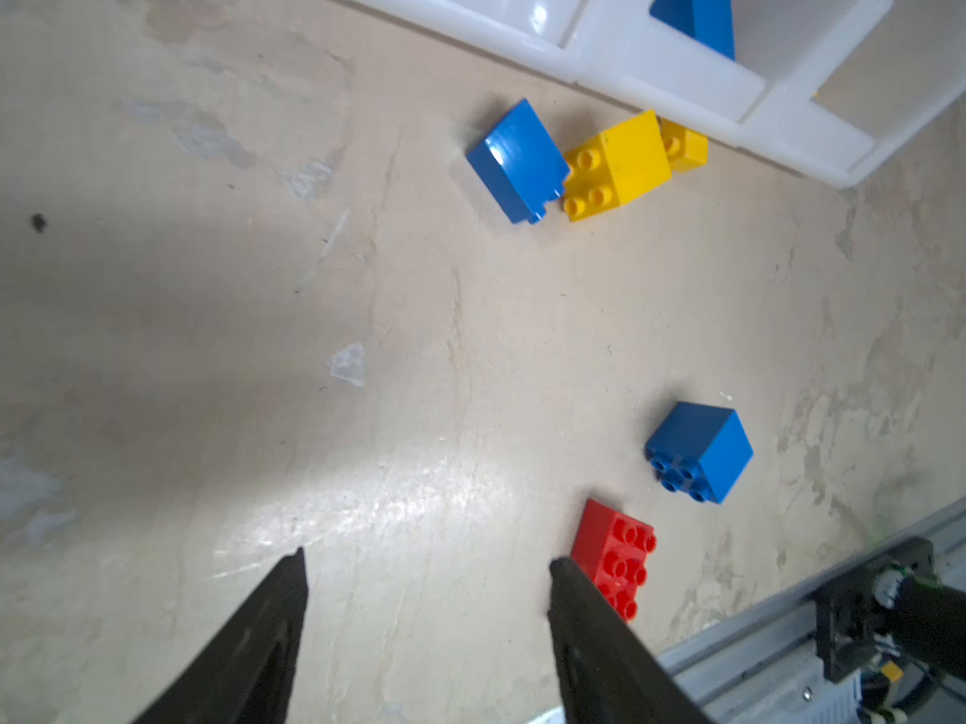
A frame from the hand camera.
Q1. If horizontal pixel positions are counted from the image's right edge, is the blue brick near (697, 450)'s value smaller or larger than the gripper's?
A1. smaller

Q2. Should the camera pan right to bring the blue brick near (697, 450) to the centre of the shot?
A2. yes

